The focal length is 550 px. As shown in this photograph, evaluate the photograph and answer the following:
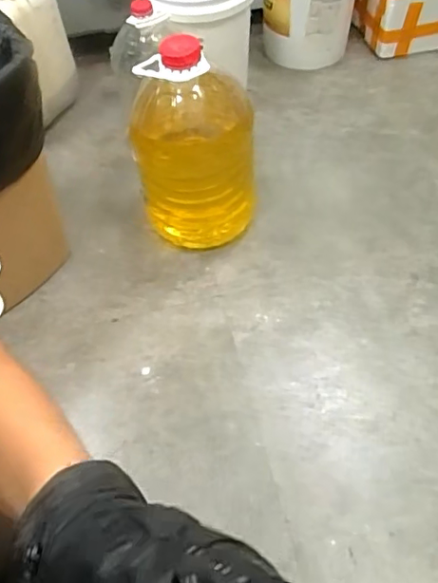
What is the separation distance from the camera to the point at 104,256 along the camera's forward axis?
126.2cm

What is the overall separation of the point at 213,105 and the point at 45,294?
0.55 meters

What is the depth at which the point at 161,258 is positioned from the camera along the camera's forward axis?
1.25 metres

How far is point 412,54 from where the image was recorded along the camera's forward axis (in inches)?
61.67

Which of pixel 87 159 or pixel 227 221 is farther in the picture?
pixel 87 159

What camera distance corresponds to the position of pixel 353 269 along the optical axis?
3.999ft

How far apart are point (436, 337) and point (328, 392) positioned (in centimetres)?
25.3

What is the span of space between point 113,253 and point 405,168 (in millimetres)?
746

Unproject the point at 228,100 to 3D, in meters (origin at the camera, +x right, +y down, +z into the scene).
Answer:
(0.019, -0.379, 1.039)

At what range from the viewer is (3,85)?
2.715ft

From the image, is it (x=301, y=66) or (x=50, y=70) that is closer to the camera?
(x=50, y=70)

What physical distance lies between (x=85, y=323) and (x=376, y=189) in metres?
0.75

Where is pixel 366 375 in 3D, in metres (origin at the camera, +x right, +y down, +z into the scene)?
(0.268, 0.144, 1.072)

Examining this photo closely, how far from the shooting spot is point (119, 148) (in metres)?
1.42

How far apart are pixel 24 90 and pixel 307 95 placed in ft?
2.88

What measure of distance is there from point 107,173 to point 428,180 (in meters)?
0.80

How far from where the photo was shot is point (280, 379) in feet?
3.50

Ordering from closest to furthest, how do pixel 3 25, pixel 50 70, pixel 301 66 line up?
pixel 3 25
pixel 50 70
pixel 301 66

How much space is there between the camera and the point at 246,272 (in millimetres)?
1224

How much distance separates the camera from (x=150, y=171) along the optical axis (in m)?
1.08

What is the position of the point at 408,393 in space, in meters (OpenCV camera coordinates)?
(0.331, 0.169, 1.036)

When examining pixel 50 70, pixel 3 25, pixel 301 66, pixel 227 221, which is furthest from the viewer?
pixel 301 66

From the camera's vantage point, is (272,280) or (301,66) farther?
(301,66)
